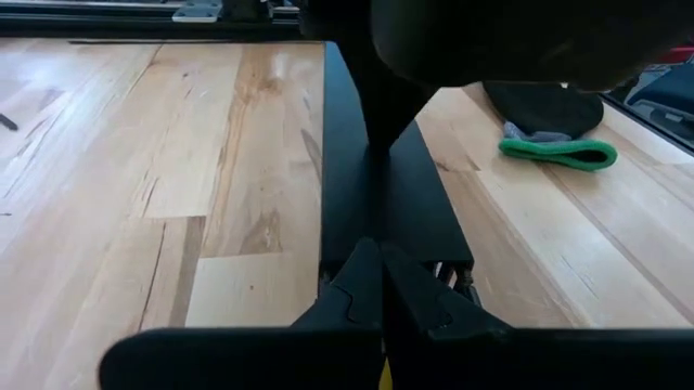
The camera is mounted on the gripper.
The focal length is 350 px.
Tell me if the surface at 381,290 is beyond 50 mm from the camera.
Yep
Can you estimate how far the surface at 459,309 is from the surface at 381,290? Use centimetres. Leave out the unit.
1.7
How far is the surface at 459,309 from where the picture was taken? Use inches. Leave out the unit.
2.5
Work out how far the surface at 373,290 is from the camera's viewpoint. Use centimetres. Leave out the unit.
7.3
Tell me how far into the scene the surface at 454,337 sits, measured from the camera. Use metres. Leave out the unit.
0.054
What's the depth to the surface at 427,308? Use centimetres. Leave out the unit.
6.6
